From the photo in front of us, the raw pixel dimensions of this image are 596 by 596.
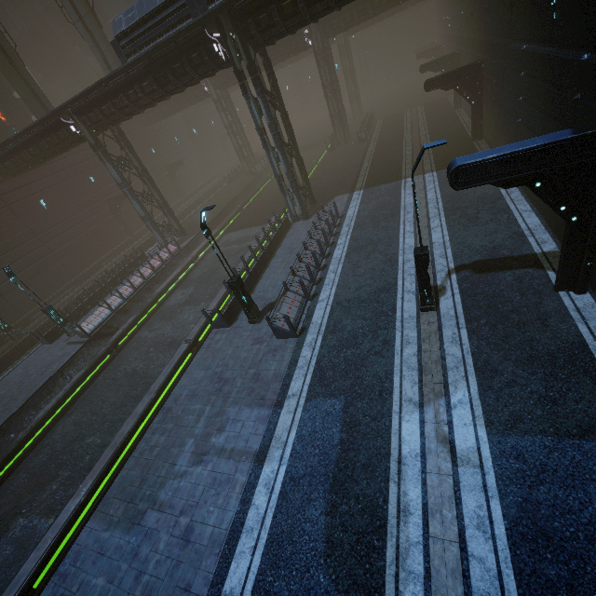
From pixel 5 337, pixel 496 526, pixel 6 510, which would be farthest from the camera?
pixel 5 337

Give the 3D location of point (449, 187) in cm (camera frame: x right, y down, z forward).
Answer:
(916, -668, 1805)

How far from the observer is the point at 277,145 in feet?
62.4

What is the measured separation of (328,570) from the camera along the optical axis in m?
6.34

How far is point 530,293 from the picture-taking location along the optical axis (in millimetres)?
10023

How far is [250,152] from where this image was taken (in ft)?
140

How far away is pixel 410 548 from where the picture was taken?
617 cm

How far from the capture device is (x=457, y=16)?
29.0 metres

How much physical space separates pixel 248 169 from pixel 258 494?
1625 inches

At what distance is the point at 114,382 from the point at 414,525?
16.1 meters

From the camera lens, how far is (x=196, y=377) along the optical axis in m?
12.6

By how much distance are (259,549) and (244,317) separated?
9.47 metres

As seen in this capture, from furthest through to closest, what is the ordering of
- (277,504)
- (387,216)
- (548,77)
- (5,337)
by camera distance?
1. (5,337)
2. (387,216)
3. (548,77)
4. (277,504)

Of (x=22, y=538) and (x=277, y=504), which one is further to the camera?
(x=22, y=538)

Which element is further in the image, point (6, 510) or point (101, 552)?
point (6, 510)

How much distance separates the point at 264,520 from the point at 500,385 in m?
7.14

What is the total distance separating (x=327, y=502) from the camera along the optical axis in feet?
24.1

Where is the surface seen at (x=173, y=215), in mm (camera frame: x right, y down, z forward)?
(-11825, -7839, 28344)

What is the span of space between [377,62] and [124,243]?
60.1 m

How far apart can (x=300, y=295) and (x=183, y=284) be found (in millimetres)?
13122

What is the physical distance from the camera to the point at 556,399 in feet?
24.0

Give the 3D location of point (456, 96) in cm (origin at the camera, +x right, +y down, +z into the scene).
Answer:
(1620, -2057, 3041)

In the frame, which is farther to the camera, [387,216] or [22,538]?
[387,216]
